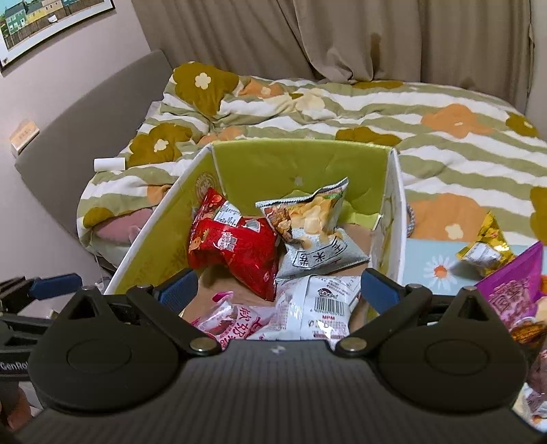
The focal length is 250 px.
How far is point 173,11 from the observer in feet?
3.27

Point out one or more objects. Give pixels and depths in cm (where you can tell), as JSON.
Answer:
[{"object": "green box", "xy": [301, 164], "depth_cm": 32.1}, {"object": "white bag", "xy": [318, 304]}]

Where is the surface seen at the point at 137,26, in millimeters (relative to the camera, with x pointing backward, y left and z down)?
(-1051, 841, -1130)

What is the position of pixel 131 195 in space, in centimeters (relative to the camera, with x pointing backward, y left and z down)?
(-70.3, 45.4, -5.5)

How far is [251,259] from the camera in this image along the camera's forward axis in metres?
0.29

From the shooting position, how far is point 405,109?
80.6 centimetres

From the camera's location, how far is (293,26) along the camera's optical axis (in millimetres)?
976

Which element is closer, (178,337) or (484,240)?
(178,337)

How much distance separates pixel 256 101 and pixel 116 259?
2.763 ft

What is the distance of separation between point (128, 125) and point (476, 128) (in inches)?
58.25

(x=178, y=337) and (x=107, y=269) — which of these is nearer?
(x=178, y=337)

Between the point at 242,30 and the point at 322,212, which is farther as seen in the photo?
the point at 242,30

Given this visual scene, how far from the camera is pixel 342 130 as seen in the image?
80.9 cm

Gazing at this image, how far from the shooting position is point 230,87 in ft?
3.27

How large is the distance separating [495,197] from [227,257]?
0.69 metres

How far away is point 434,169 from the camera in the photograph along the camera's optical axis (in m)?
0.60

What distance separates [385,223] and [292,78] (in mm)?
1244

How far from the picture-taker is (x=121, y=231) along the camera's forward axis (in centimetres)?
70.1
